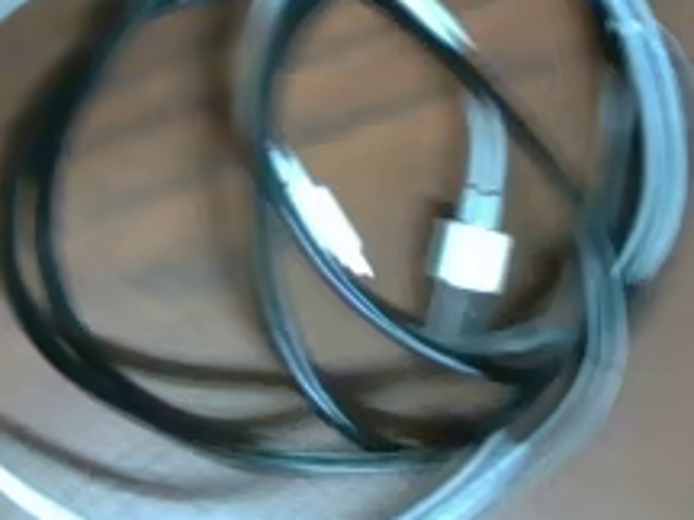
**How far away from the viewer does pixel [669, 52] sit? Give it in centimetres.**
Pixel [669, 52] lies at roughly 26.6 cm from the camera.

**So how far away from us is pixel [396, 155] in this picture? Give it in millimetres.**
Seen from the camera, pixel [396, 155] lies at a depth of 239 mm.

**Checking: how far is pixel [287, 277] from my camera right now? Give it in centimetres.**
Pixel [287, 277] lies at roughly 23.0 cm from the camera.

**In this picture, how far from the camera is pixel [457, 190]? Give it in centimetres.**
In this image, the depth of pixel [457, 190] is roughly 24.6 cm.

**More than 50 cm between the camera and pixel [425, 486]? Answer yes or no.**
no

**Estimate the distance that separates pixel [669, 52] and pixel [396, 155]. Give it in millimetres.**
Between pixel [669, 52] and pixel [396, 155], the distance is 81 mm.

